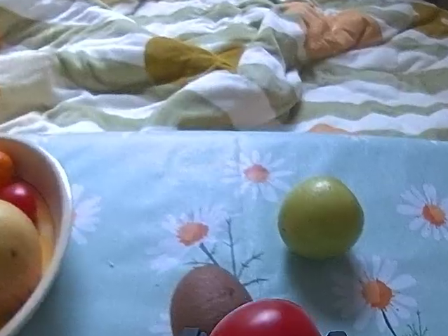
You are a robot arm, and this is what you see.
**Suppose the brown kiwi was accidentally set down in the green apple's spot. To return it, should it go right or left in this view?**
left

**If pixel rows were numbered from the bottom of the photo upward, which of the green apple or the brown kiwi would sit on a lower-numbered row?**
the brown kiwi

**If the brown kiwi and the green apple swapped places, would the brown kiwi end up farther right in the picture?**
yes

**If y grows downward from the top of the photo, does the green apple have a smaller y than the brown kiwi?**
yes

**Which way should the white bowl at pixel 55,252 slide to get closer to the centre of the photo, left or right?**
right

